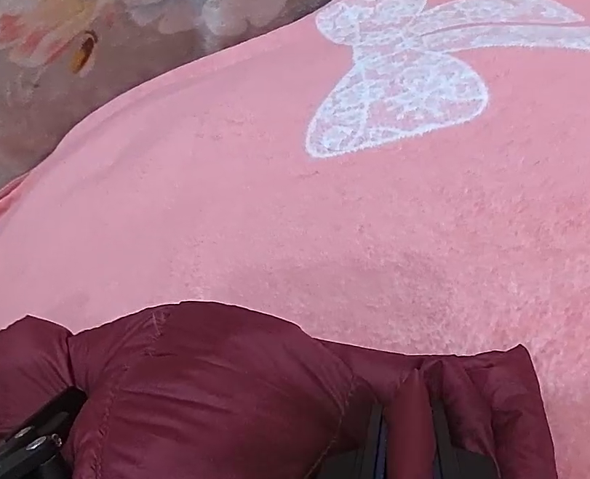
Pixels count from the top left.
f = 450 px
Prompt: How much farther off is the spot at pixel column 109, row 179 than the spot at pixel column 283, row 109 (millimeters)?
Response: 56

Prompt: How much farther off is the spot at pixel column 216, row 196 than the spot at pixel column 514, row 369 (millimeters)?
Response: 153

Prompt: quick q: the spot at pixel column 379, row 434 under 47mm from the cam?
Response: nope

Prompt: At what distance from the camera does the spot at pixel column 427, row 416 appear (millimeters)?
Response: 97

Prompt: So how far away from us is the spot at pixel column 403, row 441 in this picture (millimeters)?
Response: 91

